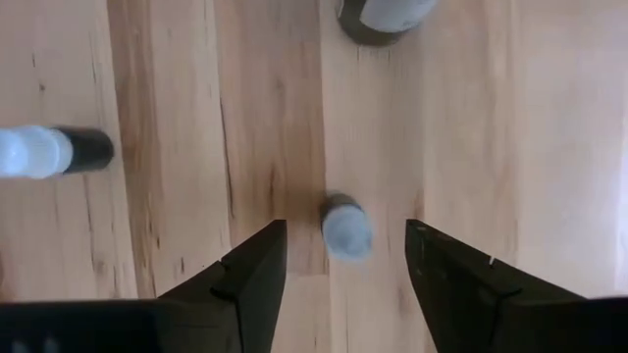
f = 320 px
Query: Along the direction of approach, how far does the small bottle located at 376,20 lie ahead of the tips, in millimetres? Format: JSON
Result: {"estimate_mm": 24}
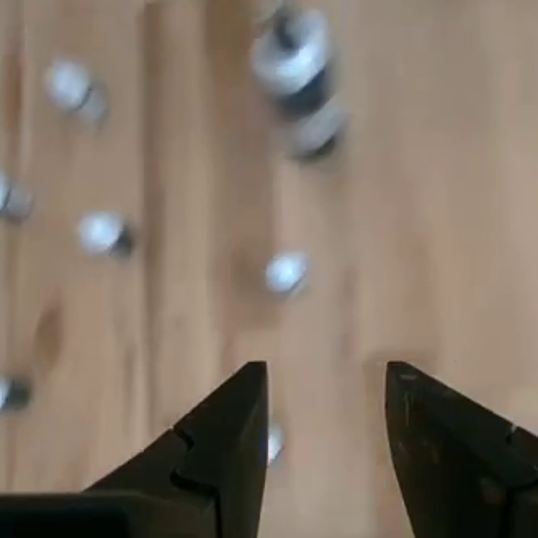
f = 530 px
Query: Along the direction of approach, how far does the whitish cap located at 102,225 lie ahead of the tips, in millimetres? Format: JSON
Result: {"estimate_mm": 199}
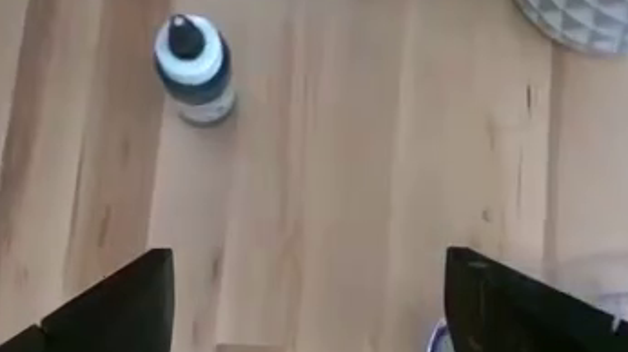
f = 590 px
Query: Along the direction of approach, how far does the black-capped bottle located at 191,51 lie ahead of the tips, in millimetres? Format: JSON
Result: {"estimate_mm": 149}
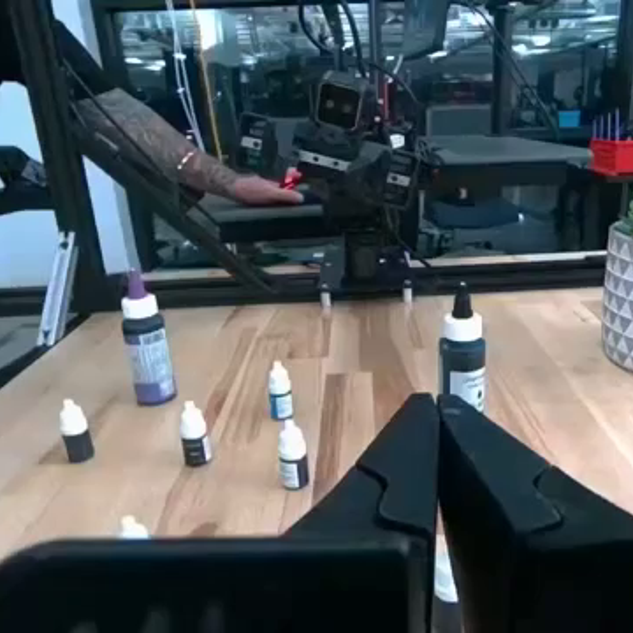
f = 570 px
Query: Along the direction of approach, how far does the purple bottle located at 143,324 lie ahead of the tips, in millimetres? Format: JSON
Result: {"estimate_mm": 353}
